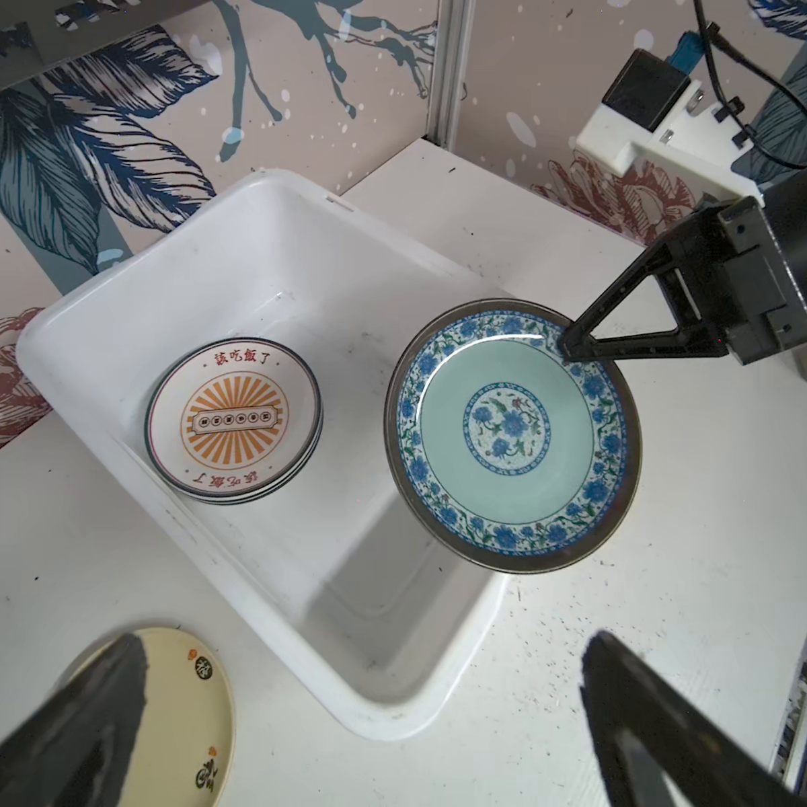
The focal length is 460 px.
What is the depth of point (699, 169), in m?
0.221
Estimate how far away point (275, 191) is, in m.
0.496
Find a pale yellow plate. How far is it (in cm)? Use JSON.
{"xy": [179, 766], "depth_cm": 35.1}
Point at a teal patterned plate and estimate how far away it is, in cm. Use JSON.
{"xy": [511, 430], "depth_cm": 27.9}
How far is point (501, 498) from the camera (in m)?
0.267
